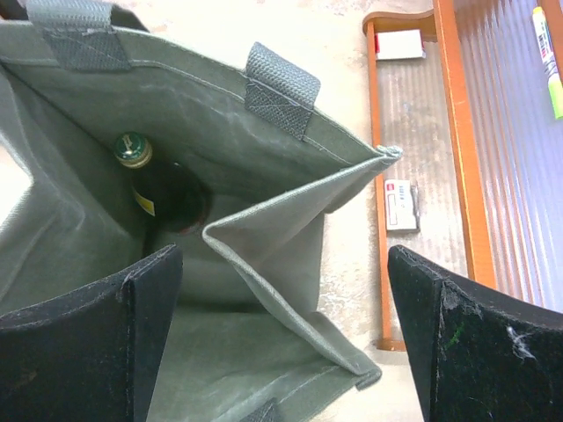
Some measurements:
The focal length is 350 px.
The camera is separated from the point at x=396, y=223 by seventeen inches.
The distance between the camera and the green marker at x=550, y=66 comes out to fourteen inches.
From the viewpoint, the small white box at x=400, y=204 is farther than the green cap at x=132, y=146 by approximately seven inches.
